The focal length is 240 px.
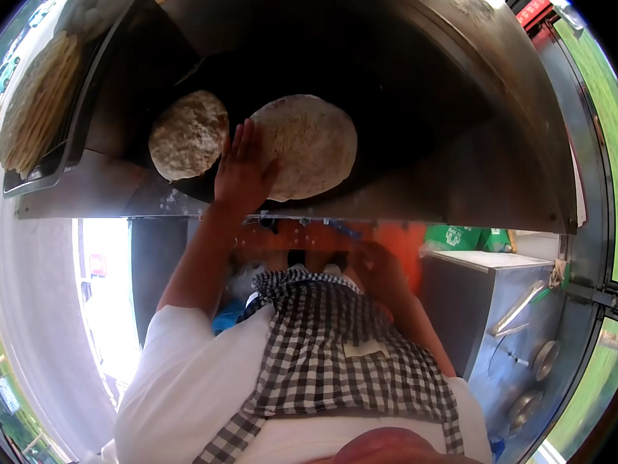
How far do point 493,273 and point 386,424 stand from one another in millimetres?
766

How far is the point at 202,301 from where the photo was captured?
1.059ft

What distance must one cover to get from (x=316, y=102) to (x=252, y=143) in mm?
158

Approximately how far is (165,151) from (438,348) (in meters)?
0.677

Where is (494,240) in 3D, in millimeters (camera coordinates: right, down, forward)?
(1212, 37, 1208)

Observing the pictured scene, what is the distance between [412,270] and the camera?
151.1cm

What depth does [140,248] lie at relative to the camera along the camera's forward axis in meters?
0.587

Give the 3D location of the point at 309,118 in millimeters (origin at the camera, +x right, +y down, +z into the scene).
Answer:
(4, -222, 426)

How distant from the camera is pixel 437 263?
3.601 feet

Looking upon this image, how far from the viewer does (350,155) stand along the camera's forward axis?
431 millimetres

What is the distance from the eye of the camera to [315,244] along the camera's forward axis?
3.938ft

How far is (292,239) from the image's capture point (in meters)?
1.217

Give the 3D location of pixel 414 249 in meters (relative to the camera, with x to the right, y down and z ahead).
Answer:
(0.696, 0.105, 1.451)

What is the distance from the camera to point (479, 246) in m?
1.346

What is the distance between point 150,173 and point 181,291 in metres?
0.337

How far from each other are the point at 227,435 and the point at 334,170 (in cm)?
42.1

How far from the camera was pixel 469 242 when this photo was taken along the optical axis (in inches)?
55.29
